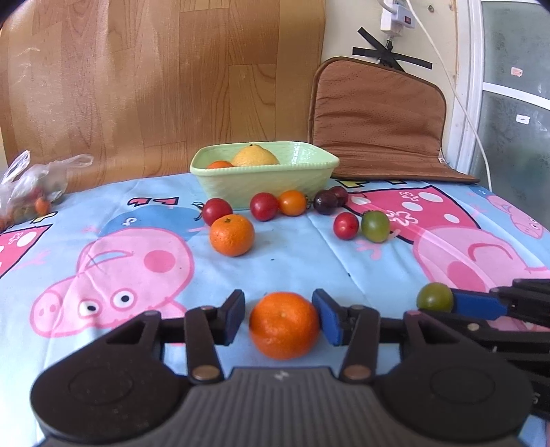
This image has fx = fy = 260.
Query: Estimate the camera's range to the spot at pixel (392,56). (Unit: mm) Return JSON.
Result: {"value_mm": 421}
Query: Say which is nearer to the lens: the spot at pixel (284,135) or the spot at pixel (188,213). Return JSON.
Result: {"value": "spot at pixel (188,213)"}
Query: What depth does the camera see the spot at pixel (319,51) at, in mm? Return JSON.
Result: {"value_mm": 391}
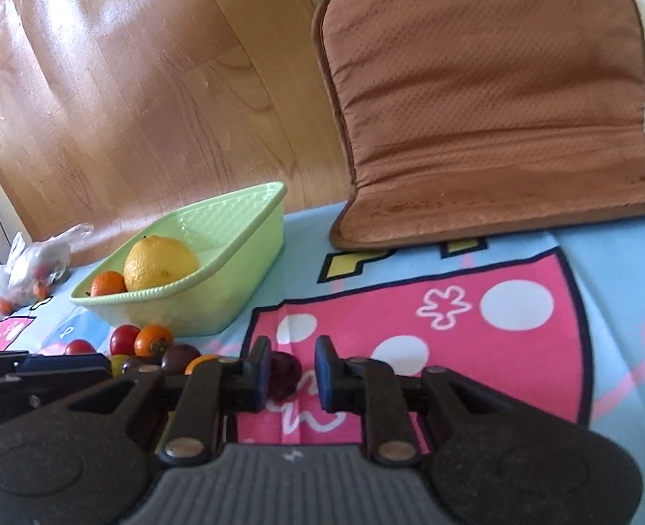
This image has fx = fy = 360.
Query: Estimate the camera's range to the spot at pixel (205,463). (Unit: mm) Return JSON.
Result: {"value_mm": 53}
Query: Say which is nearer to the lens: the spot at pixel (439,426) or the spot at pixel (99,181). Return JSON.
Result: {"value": "spot at pixel (439,426)"}
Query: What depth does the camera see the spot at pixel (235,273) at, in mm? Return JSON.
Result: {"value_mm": 232}
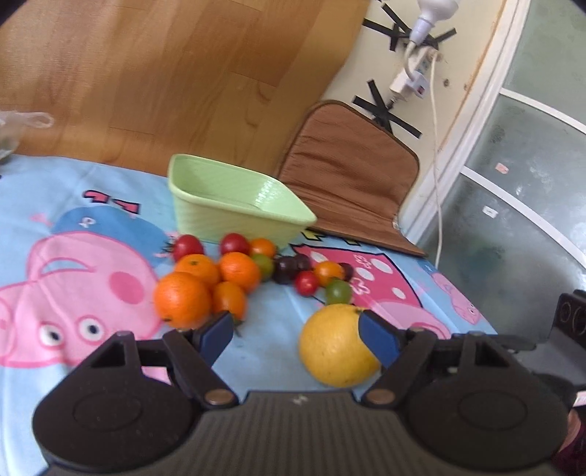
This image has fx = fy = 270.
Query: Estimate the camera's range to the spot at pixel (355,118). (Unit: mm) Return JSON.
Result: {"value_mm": 496}
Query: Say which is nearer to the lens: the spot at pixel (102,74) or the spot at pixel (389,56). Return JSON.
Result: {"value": "spot at pixel (102,74)"}
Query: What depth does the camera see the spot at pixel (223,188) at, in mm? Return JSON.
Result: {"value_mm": 391}
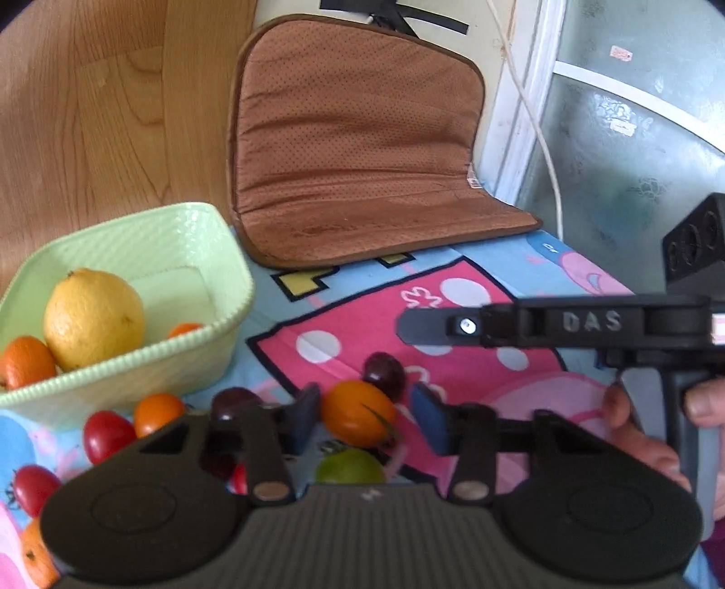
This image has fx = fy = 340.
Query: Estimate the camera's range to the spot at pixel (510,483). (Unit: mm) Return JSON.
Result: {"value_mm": 139}
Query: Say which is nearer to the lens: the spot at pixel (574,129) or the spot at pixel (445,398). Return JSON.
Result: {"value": "spot at pixel (445,398)"}
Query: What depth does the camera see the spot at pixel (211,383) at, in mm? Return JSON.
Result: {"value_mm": 162}
